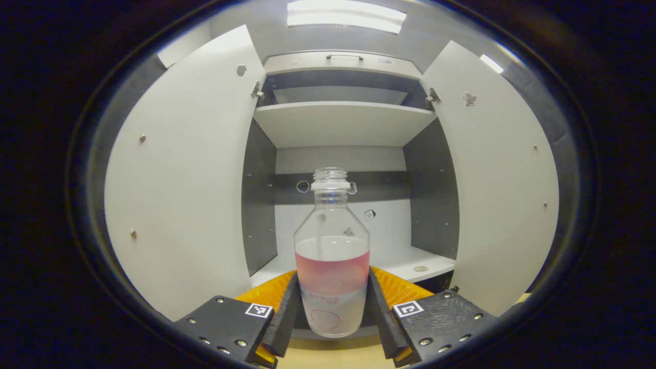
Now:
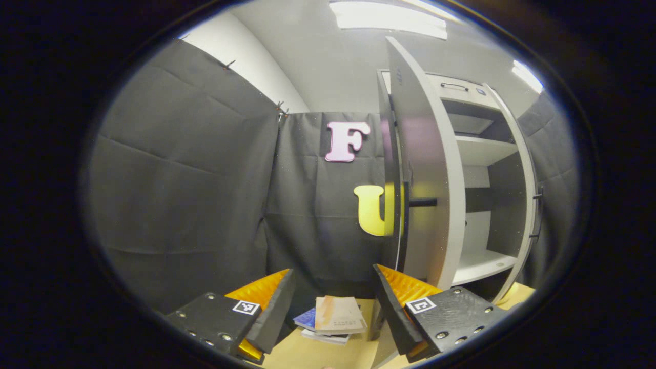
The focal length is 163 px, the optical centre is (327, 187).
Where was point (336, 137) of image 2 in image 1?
hidden
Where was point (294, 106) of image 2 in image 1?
hidden
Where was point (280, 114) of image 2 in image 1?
hidden
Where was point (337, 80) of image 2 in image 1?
hidden
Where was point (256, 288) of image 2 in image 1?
on the gripper
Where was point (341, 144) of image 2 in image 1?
hidden
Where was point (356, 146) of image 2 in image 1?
hidden
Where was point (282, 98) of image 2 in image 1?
hidden
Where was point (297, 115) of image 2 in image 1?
hidden
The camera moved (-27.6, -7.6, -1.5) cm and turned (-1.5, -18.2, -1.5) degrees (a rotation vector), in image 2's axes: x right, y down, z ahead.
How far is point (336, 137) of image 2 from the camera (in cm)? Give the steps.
In image 1: hidden, so can't triangulate
Estimated depth ~ 103.5 cm
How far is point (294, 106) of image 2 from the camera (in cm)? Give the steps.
In image 1: hidden, so can't triangulate
Estimated depth ~ 206.4 cm
